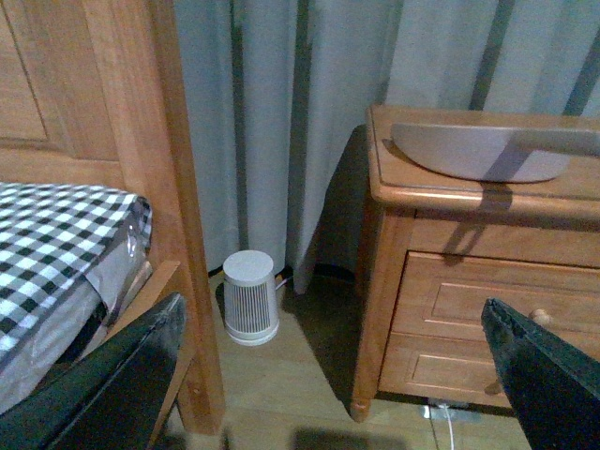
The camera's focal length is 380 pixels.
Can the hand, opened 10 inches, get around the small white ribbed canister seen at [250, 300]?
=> yes
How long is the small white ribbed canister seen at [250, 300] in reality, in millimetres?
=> approx. 215 millimetres
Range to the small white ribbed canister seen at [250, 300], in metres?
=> approx. 0.785 metres
